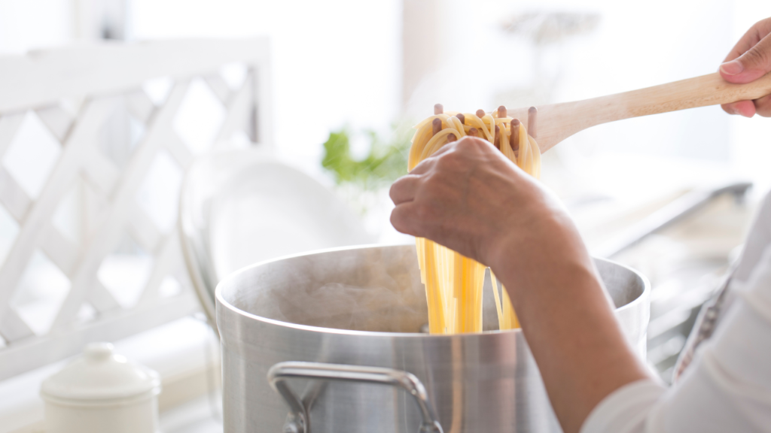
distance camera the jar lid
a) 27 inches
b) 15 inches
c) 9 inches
a) 27 inches
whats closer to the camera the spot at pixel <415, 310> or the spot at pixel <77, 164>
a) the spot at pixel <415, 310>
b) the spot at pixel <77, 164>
a) the spot at pixel <415, 310>
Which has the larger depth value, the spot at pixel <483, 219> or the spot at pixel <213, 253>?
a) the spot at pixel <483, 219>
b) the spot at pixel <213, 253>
b) the spot at pixel <213, 253>
